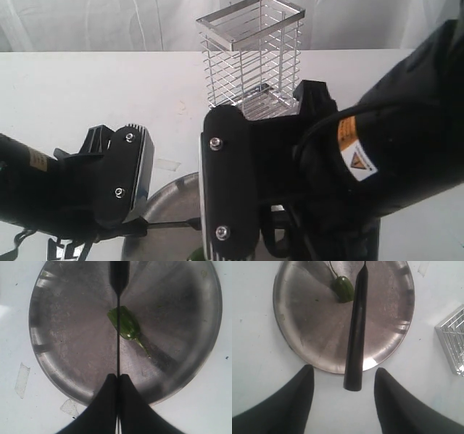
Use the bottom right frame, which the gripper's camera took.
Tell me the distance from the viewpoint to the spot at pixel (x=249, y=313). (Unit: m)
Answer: Around 0.28 meters
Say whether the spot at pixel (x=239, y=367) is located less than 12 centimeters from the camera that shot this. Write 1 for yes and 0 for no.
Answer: 0
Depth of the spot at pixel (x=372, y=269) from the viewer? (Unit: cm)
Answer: Around 33 centimeters
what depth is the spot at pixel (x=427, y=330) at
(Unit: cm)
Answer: Around 40 centimeters
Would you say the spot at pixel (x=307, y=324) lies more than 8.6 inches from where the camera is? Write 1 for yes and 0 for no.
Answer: 1
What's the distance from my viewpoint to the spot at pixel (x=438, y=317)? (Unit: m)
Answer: Around 0.41 meters
